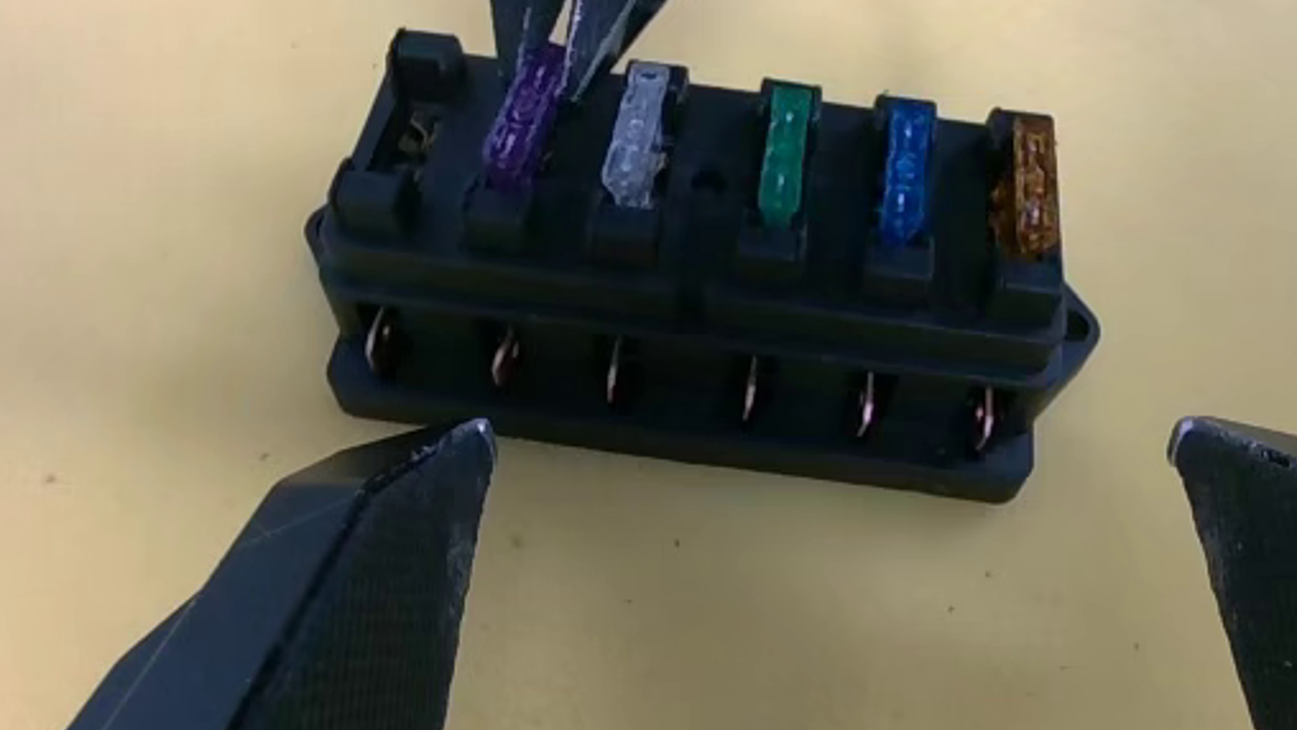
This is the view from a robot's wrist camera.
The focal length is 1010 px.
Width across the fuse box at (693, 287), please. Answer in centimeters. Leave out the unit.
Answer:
5.1
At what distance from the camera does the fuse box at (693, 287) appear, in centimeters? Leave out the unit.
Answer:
12.3
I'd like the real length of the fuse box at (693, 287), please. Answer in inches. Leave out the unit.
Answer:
4.2
